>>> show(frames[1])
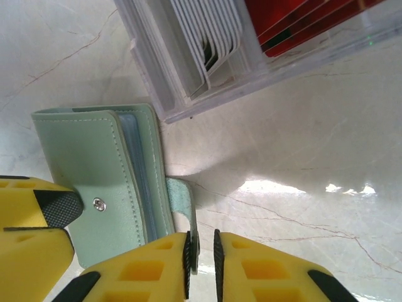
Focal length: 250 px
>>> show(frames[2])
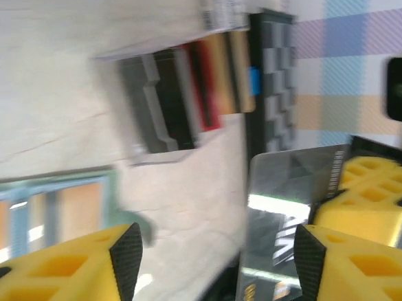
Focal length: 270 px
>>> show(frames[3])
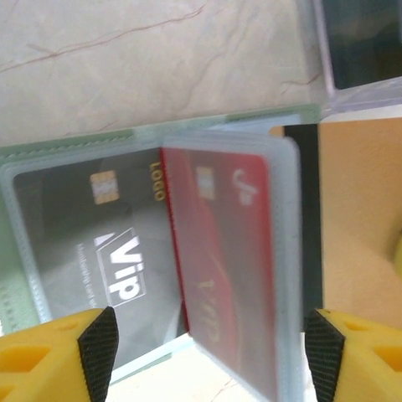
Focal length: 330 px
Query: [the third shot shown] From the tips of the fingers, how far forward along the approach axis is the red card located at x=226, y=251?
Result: About 1.0 inches, forward only.
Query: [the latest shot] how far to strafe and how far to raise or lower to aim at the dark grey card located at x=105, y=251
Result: Approximately 1.6 inches left and 0.1 inches up.
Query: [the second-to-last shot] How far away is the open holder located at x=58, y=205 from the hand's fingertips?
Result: It measures 6.2 inches.
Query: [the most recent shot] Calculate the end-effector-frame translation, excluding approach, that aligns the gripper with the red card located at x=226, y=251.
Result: Adjust 0.2 inches right and 0.3 inches up.
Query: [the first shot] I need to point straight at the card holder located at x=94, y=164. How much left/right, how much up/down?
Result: Just 2.2 inches left and 0.4 inches up.
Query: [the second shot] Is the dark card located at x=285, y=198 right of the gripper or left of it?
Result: Going by the photo, right.
